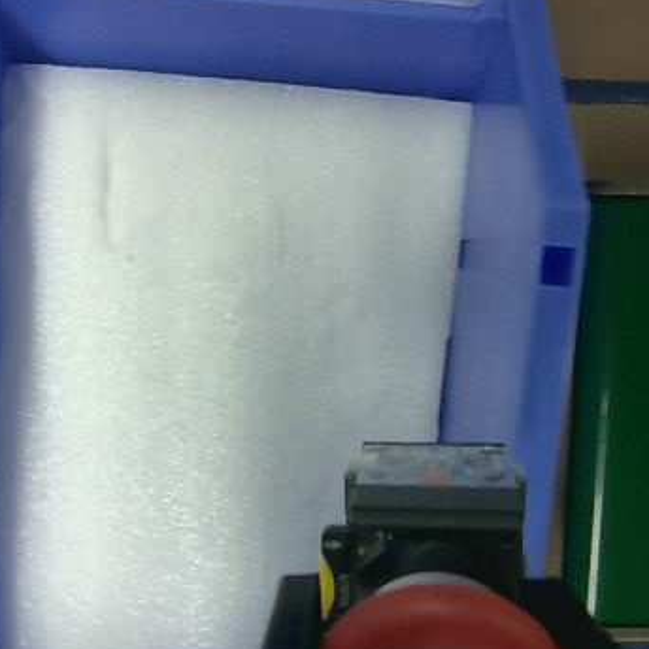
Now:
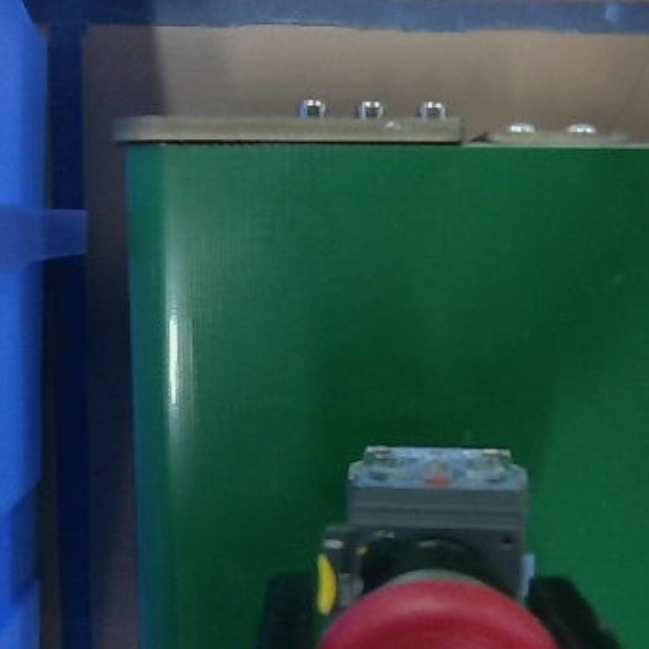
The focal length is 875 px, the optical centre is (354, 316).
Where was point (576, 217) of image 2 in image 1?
out of view
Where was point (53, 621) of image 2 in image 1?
hidden
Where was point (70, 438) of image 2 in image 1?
hidden
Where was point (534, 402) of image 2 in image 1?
out of view
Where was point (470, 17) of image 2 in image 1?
out of view
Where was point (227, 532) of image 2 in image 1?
out of view
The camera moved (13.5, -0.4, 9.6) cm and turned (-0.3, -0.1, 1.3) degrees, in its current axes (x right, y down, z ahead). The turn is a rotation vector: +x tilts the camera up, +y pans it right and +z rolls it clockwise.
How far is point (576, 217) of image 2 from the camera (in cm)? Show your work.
Same point in image 1: out of view, so can't triangulate
Depth ≈ 20.2 cm
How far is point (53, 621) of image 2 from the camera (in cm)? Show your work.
Same point in image 1: hidden, so can't triangulate
Depth ≈ 27.9 cm
